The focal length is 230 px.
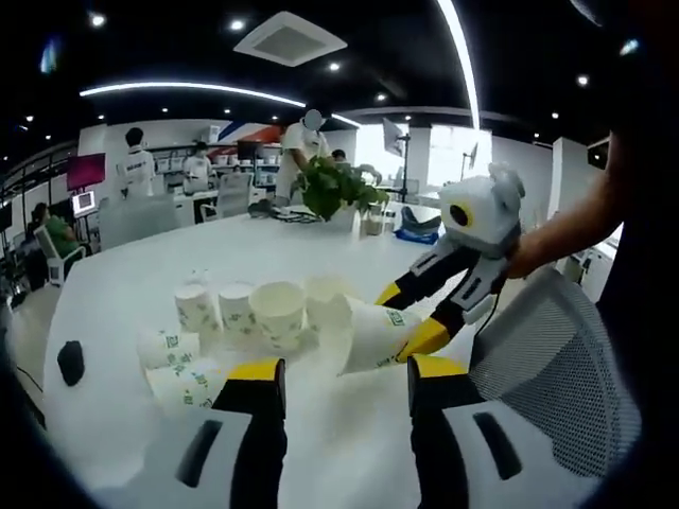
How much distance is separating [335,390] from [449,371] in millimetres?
198

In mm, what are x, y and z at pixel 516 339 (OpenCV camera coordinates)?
(258, 130, 246)

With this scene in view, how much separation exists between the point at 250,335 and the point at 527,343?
0.399m

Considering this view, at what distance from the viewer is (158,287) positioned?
0.393 m

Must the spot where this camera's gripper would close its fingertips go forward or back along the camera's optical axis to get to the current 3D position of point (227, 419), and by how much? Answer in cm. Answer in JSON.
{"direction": "back", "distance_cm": 7.1}

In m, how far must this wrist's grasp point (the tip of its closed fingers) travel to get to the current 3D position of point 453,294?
0.119

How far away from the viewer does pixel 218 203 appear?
2.068 meters

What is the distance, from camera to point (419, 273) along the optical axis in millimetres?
230

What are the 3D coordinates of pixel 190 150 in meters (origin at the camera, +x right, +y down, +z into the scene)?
(-3.605, -2.429, 3.932)

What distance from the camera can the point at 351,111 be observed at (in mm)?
4989

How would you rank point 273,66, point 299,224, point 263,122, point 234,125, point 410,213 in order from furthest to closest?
point 263,122 → point 234,125 → point 273,66 → point 299,224 → point 410,213

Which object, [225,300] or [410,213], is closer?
[225,300]

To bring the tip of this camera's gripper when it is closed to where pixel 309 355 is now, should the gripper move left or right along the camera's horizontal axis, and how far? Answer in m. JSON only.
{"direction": "left", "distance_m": 0.047}

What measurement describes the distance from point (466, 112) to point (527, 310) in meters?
5.386

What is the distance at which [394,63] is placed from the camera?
2601mm

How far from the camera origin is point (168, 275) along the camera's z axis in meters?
0.457

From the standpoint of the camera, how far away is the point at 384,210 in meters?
0.907

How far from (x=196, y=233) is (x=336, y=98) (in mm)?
5072

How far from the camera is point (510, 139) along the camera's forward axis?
3894 millimetres

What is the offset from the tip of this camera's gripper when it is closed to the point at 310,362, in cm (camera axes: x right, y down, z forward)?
(-4.4, 9.6, 15.2)

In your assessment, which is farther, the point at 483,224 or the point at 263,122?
the point at 263,122

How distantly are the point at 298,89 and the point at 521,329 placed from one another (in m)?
5.179

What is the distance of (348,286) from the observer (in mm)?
324

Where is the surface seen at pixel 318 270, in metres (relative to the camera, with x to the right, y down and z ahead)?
(-0.064, 0.042, 0.556)

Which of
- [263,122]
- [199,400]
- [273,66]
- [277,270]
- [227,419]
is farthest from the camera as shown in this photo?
[263,122]

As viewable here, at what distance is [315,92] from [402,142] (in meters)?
3.155

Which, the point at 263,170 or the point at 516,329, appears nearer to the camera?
the point at 516,329
